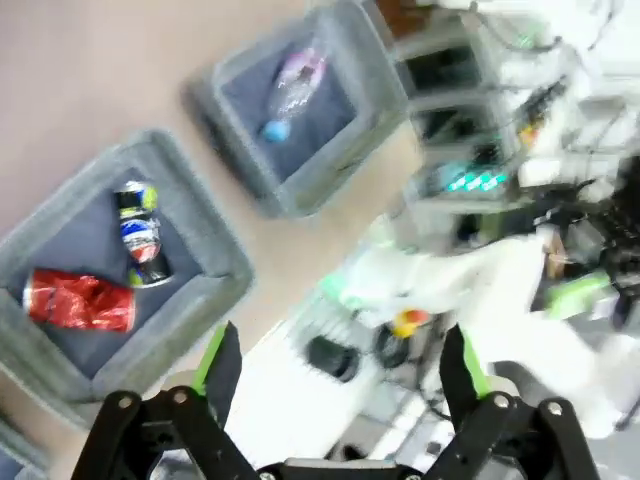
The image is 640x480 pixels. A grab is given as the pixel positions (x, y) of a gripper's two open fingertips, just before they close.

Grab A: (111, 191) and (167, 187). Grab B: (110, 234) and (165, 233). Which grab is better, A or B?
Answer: B

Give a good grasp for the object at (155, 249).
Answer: [[112, 240], [162, 229]]

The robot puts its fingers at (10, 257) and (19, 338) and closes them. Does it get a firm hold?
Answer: No

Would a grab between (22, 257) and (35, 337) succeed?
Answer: No

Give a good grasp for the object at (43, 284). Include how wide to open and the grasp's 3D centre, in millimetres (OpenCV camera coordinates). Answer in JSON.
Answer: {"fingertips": [[74, 332], [82, 265]], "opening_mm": 78, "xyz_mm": [-269, 60, 332]}

